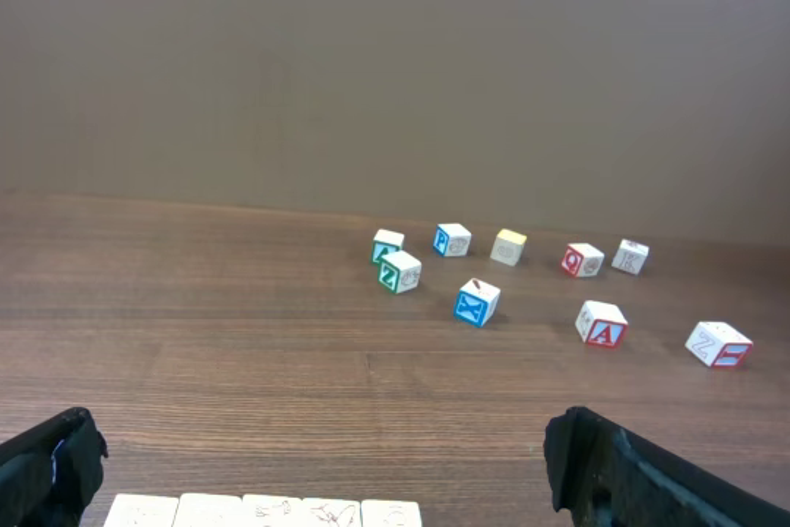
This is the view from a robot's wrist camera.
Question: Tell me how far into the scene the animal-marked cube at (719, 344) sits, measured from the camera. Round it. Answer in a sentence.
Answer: The image puts the animal-marked cube at (719, 344) at a depth of 42 cm.

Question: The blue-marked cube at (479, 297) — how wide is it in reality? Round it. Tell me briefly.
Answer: The width of the blue-marked cube at (479, 297) is 3 cm.

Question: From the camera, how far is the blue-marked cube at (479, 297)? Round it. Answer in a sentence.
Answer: From where the picture was taken, the blue-marked cube at (479, 297) is about 43 cm away.

